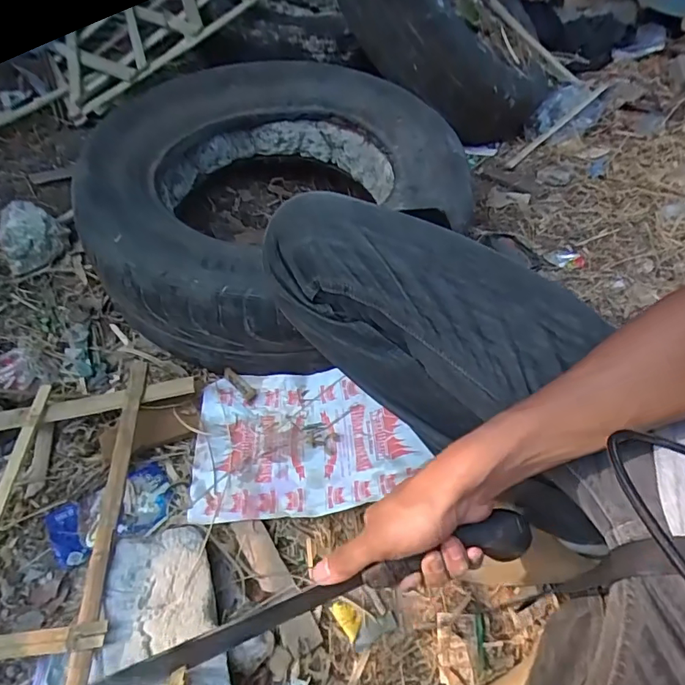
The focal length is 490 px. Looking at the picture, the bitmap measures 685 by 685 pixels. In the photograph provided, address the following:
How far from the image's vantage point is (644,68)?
1327 mm

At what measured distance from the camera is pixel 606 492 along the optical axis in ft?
1.217

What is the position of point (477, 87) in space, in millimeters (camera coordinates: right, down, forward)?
(272, -514, 981)

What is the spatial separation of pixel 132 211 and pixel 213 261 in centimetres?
17.6

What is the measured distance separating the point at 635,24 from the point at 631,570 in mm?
1667

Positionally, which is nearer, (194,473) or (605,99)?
(194,473)

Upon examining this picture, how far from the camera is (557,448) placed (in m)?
0.338

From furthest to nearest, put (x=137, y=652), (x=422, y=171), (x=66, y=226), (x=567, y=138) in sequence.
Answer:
(x=567, y=138) > (x=66, y=226) > (x=422, y=171) > (x=137, y=652)

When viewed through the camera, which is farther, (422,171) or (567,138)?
(567,138)

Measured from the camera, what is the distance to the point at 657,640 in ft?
0.981

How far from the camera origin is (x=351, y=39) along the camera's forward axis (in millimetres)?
1112

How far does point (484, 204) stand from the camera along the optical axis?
0.995 metres

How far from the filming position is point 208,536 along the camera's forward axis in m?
0.551

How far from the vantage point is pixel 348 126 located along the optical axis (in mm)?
879

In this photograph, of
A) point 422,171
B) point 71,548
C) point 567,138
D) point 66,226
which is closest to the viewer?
point 71,548

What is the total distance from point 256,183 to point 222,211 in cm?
9.4

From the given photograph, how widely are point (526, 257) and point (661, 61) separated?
937mm

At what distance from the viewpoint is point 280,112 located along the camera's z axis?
2.992 ft

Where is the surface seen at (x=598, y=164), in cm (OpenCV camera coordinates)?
(54.7, -37.9, 104.0)

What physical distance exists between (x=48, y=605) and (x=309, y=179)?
0.841 meters

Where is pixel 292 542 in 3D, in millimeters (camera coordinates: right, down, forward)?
(-59, 232, 565)

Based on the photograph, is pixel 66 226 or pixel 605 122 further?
pixel 605 122

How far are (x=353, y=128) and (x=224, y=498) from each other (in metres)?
0.666
